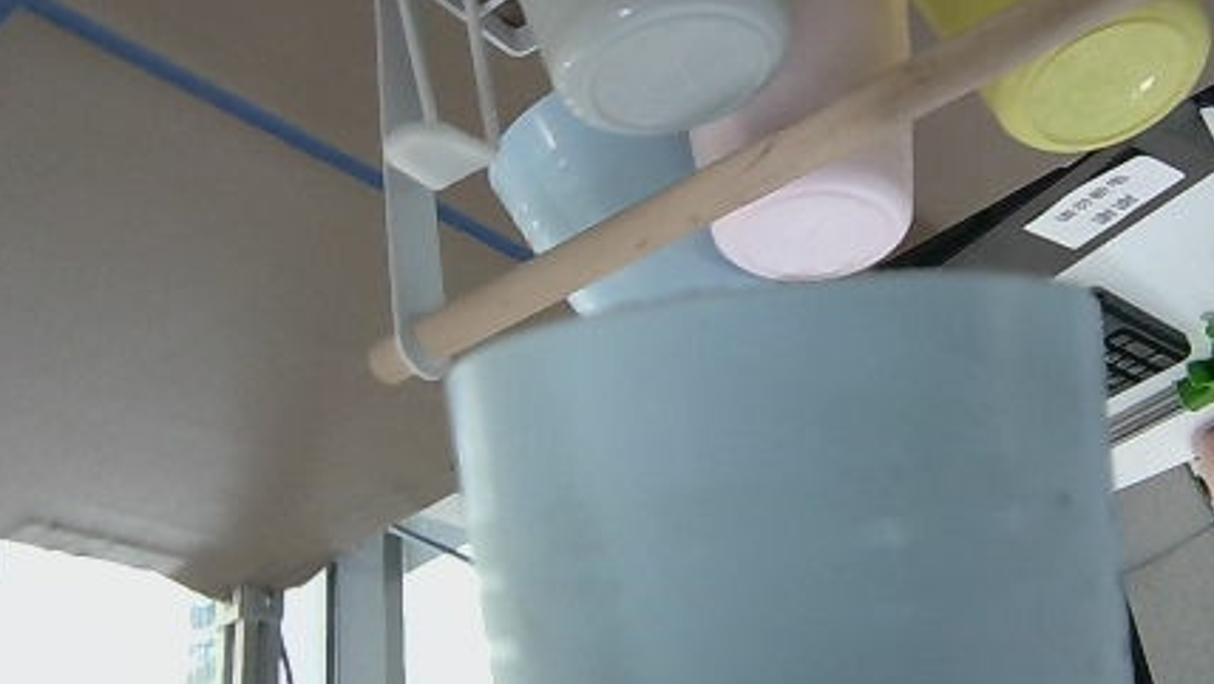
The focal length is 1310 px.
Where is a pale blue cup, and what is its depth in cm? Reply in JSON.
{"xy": [792, 534], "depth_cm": 9.8}
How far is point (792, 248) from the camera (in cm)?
36.9
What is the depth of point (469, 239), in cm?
60.7
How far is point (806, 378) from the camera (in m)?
0.10
